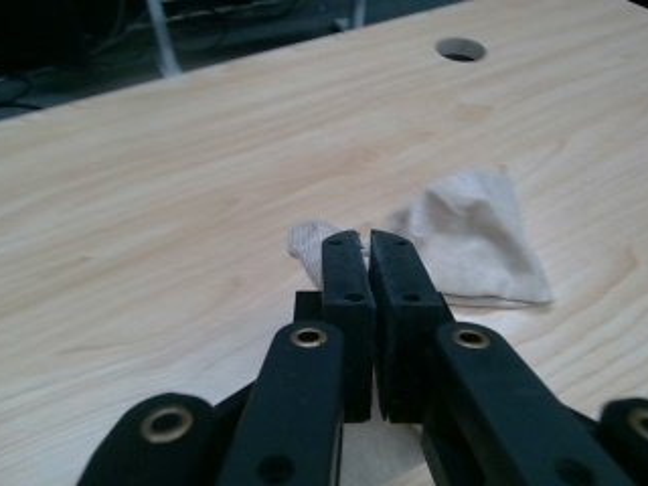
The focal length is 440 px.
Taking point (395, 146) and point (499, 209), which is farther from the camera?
point (395, 146)

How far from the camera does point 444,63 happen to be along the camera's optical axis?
1.369 feet

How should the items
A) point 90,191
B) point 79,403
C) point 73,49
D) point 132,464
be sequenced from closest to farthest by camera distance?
point 132,464, point 79,403, point 90,191, point 73,49

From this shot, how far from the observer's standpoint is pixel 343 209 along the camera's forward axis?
295 millimetres

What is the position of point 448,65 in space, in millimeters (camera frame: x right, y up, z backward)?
(117, 167, -414)

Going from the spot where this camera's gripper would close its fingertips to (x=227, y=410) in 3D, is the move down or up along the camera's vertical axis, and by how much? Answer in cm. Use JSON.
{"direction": "down", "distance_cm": 1.8}

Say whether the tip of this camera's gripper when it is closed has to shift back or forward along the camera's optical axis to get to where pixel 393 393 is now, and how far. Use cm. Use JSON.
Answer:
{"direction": "back", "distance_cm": 3.4}

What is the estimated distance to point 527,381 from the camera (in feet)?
0.200

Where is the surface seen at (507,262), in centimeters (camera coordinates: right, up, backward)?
(10.5, -1.1, -25.2)

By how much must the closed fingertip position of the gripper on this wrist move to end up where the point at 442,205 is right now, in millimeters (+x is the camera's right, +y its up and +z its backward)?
(57, 29, -132)

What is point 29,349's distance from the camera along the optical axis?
22.7 cm

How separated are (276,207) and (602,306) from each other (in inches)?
8.04

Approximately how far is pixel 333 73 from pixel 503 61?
0.166m

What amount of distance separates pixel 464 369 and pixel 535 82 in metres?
0.412

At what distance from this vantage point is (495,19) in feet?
1.573

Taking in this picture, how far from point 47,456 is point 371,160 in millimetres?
259

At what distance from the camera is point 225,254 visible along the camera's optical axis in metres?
0.269

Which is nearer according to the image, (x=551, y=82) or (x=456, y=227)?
(x=456, y=227)

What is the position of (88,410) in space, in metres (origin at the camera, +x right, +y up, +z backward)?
(-0.113, -0.080, -0.208)

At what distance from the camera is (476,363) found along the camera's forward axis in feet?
0.213

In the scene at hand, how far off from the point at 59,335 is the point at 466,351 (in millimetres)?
234

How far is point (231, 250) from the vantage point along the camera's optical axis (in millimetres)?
271

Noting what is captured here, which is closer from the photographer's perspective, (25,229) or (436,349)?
(436,349)

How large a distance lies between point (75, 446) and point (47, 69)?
1754mm

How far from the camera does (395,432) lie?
205 mm

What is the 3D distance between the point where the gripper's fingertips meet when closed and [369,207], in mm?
187

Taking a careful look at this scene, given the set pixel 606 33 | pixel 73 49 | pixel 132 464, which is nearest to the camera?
pixel 132 464
